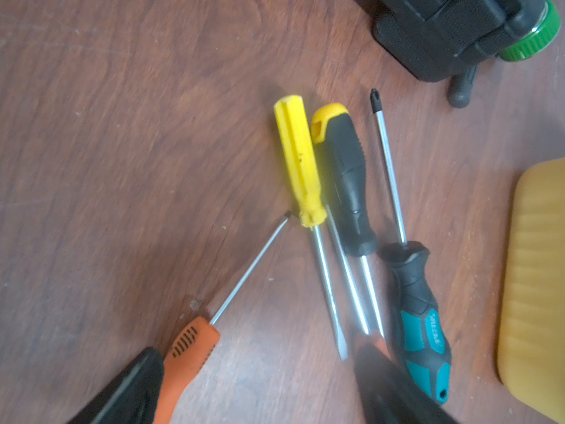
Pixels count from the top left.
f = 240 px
**Question:** If the slim yellow-handled screwdriver at (289, 108) were shoved sideways into the teal-and-black-handled screwdriver at (420, 346), which side of the slim yellow-handled screwdriver at (289, 108) would take the hit, left or right, as the camera sees it?
a: left
b: right
**Answer:** b

**Question:** If I'm looking into the lens and want the teal-and-black-handled screwdriver at (420, 346) moved next to the slim yellow-handled screwdriver at (289, 108), do I move it to my right or left?
a: left
b: right
**Answer:** b

**Question:** Suppose the gripper picks items starting from the bottom of the frame and working up. Which of the slim yellow-handled screwdriver at (289, 108) or the teal-and-black-handled screwdriver at (420, 346) does it pick first?
a: the slim yellow-handled screwdriver
b: the teal-and-black-handled screwdriver
**Answer:** b

